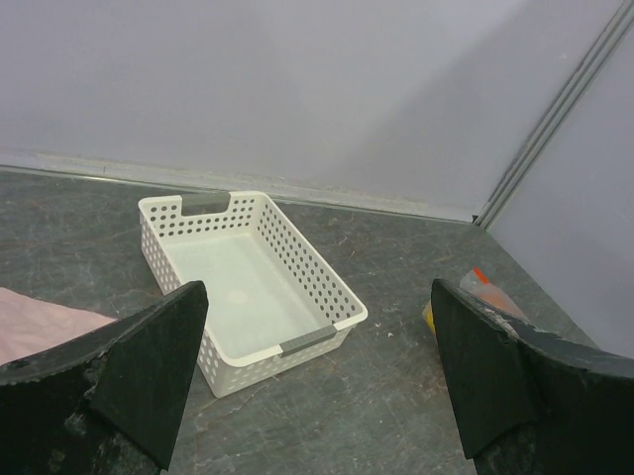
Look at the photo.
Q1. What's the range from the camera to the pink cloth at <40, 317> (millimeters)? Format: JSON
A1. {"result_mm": 432}

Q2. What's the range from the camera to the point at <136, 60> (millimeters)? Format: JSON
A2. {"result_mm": 615}

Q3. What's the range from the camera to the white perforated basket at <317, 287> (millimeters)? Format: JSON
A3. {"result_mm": 574}

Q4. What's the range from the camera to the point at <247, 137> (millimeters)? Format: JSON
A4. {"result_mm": 756}

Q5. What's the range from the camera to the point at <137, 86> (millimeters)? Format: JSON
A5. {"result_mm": 638}

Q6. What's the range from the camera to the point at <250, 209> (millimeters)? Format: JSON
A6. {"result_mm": 658}

